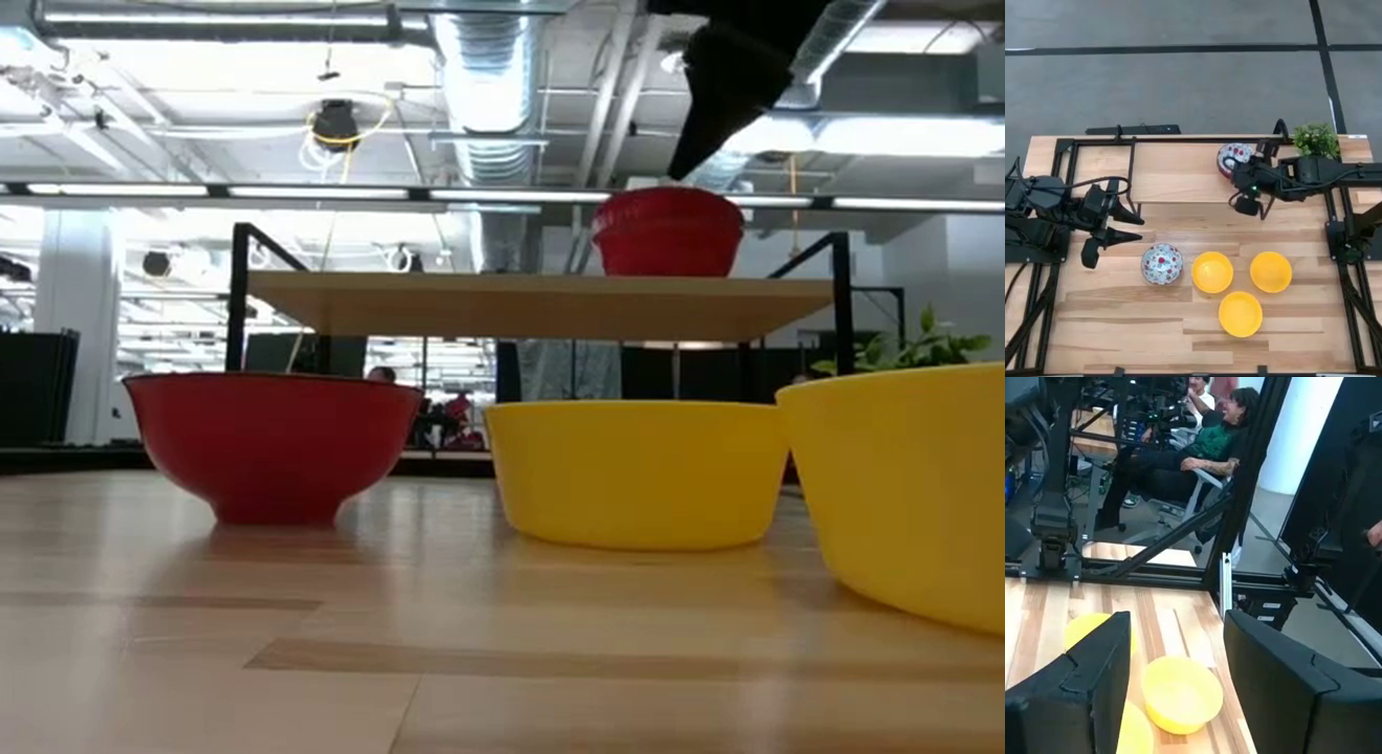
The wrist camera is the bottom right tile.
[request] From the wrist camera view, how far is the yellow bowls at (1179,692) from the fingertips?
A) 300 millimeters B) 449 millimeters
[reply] B
